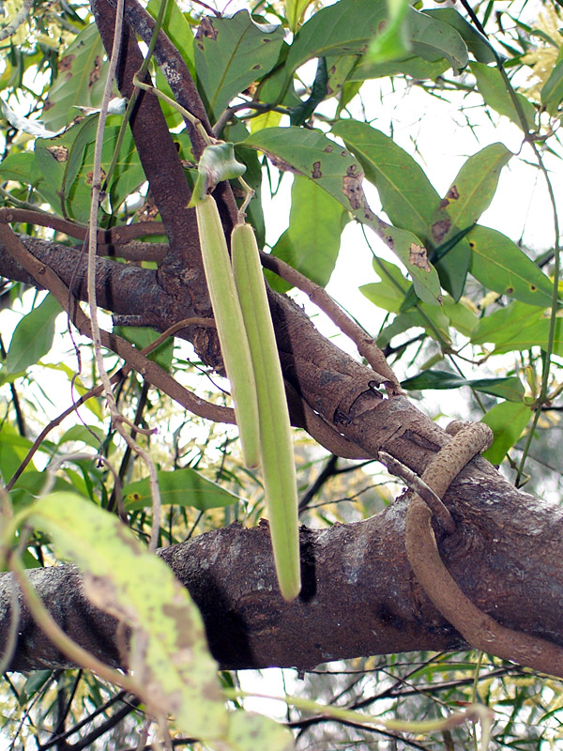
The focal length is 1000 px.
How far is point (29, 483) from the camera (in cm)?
66.2
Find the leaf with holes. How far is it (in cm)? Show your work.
Position in the image: (346, 192)
Endpoints: (266, 129), (438, 283)
Apparent size = sqrt((438 - 266)^2 + (283 - 129)^2) = 231 px
Physical size ≈ 11.4 cm
Depth = focal length * physical size / apparent size = 1000 * 11.4 / 231 = 49.4 cm
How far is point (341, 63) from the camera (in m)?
0.57
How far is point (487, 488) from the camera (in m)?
0.44
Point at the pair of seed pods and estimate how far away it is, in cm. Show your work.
Position in the image: (254, 378)
Endpoints: (209, 195), (296, 595)
Apparent size = sqrt((296 - 209)^2 + (595 - 195)^2) = 409 px
Physical size ≈ 14.4 cm
Depth = focal length * physical size / apparent size = 1000 * 14.4 / 409 = 35.2 cm
